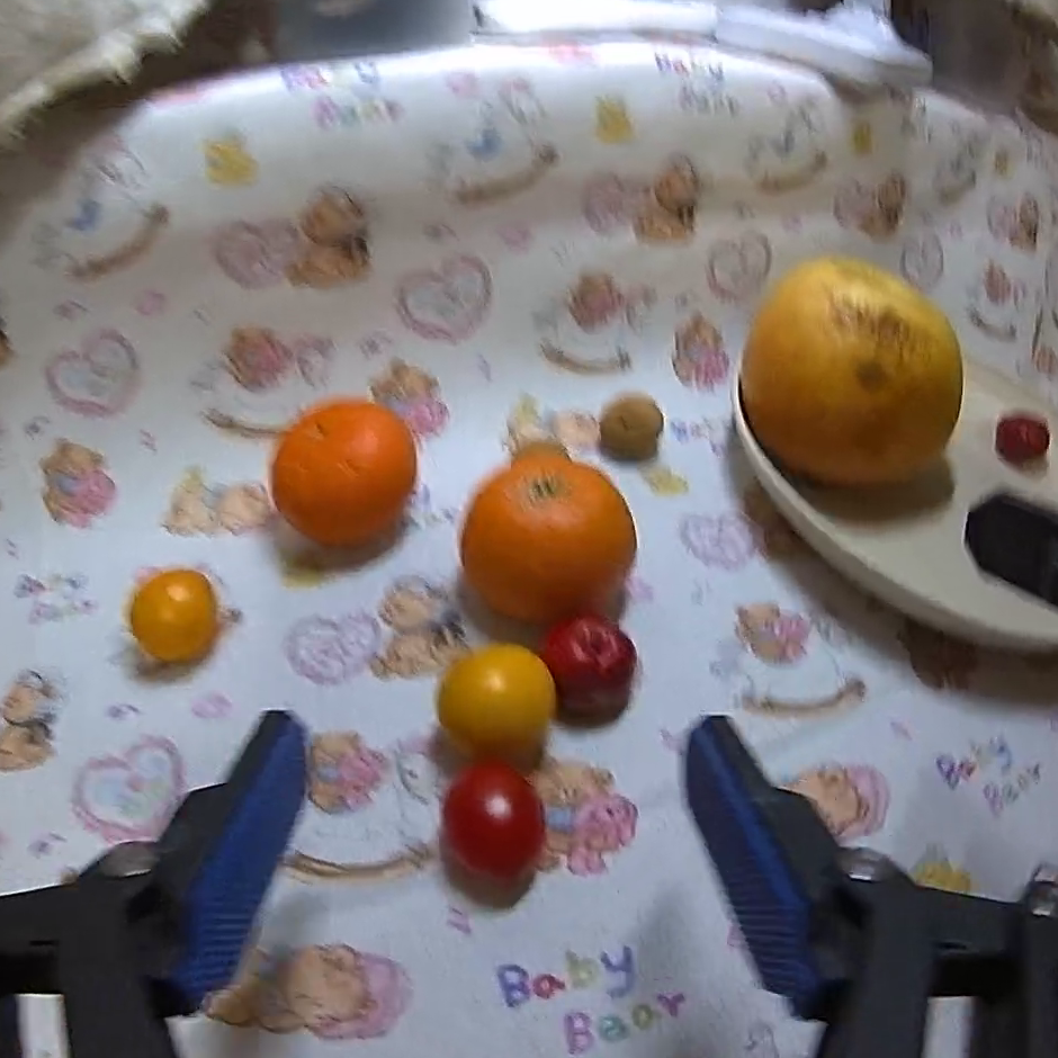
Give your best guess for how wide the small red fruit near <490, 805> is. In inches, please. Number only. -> 0.9
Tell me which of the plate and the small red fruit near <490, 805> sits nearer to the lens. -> small red fruit
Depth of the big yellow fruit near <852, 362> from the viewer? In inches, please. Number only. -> 7.7
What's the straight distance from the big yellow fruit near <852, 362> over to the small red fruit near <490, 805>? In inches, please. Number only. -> 6.8
